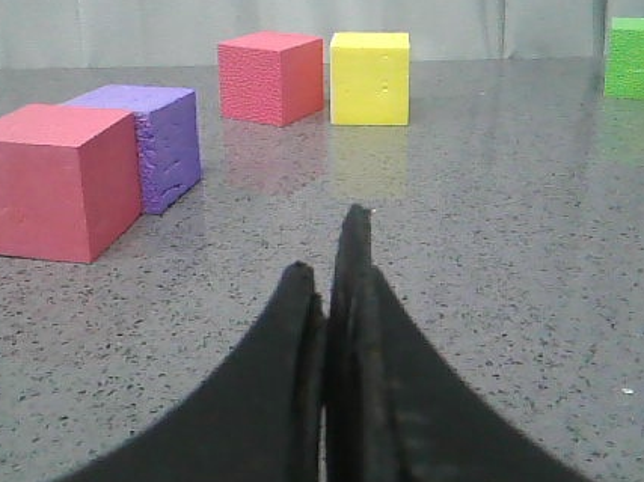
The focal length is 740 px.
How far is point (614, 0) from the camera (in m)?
0.782
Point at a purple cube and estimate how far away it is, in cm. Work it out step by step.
Pixel: (166, 127)
Edge pixels: (119, 85), (193, 184)
Size in the image = sqrt((193 - 119)^2 + (184 - 85)^2) = 124 px
Real size: about 7.4 cm
Depth = focal length * real size / size in the image = 740 * 7.4 / 124 = 44.2 cm
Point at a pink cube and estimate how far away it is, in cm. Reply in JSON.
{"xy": [270, 71], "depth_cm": 55.8}
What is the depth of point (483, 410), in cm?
7.4
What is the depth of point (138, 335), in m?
0.303
